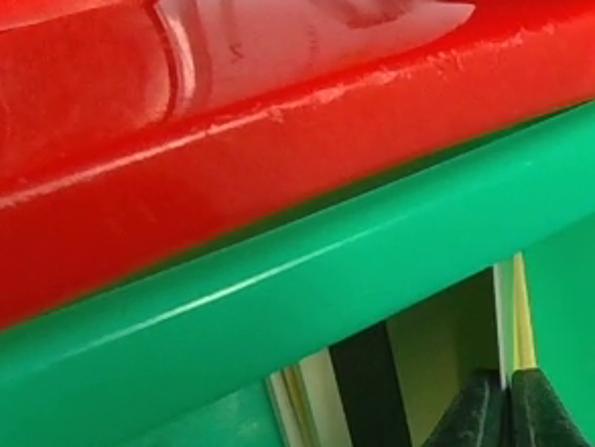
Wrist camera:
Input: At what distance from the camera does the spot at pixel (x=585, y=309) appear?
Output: 16.6 centimeters
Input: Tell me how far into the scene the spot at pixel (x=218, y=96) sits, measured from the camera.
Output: 7.7 centimeters
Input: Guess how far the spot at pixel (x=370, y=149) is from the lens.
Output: 8.0 centimeters
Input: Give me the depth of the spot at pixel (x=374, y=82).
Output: 7.9 centimeters
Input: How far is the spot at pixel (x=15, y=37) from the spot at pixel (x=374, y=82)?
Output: 6.8 centimeters
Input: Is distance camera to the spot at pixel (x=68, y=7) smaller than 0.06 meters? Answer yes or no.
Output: No
